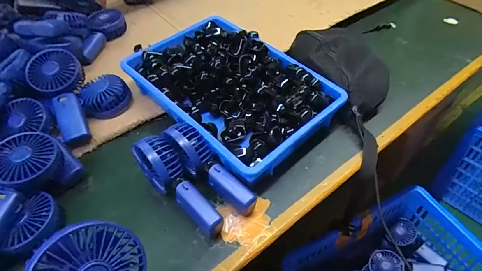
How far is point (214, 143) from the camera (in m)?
0.512
